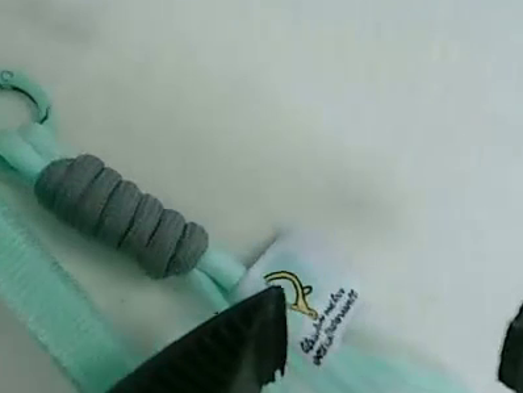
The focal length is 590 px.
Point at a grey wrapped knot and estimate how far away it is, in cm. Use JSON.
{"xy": [120, 210], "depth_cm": 15.4}
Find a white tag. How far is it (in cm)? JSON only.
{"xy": [316, 302], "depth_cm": 16.7}
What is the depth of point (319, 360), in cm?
16.8
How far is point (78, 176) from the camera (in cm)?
15.2
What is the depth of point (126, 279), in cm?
15.9
